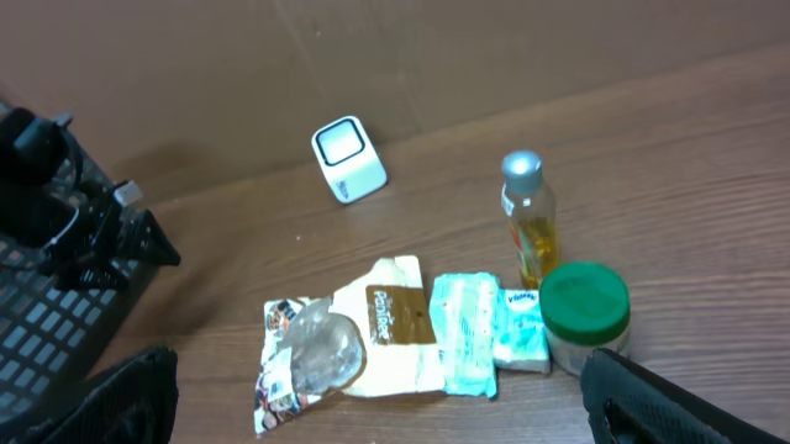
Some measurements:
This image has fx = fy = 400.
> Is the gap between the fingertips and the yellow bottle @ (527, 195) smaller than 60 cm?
yes
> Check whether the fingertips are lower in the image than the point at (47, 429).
no
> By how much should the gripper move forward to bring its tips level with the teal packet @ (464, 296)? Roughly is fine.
27 cm
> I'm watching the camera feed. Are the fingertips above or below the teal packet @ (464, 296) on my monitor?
below
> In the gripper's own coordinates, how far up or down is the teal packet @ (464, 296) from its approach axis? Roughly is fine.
down by 17 cm
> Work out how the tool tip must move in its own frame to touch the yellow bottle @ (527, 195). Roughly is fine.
right by 11 cm, down by 5 cm, forward by 24 cm
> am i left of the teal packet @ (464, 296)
yes
